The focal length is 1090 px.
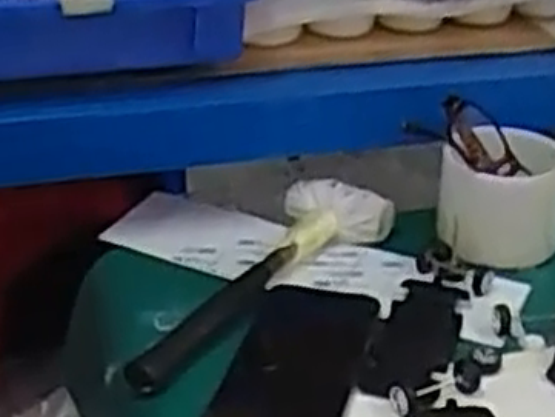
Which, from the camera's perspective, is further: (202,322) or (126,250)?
(126,250)

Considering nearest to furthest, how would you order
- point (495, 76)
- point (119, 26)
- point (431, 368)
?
point (431, 368)
point (119, 26)
point (495, 76)

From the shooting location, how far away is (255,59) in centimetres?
81.4

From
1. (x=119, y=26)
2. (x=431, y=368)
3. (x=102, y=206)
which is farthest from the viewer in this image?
(x=102, y=206)

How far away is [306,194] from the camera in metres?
0.807

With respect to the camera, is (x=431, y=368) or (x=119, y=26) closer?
(x=431, y=368)

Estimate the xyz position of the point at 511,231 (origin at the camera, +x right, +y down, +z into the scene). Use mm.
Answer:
(166, 16, 770)

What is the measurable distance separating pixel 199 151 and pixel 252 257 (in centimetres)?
8.5

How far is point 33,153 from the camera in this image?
2.439 ft

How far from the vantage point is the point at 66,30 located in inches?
28.57

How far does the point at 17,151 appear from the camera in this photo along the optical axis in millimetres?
738

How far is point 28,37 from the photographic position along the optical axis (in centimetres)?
72.5

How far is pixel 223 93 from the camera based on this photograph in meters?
0.779

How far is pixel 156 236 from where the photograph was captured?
791mm

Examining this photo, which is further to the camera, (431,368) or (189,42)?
(189,42)

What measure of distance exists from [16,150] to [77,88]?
0.058m

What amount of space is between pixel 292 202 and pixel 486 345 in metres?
0.194

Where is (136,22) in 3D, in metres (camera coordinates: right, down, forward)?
(-0.095, -0.125, 0.734)

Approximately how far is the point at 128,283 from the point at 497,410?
0.932ft

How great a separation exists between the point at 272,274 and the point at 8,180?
192 millimetres

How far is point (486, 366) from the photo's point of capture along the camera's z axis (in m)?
0.663

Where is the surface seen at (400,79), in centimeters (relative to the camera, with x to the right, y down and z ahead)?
(9.3, -9.8, 82.3)

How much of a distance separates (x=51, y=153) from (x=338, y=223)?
0.687 feet
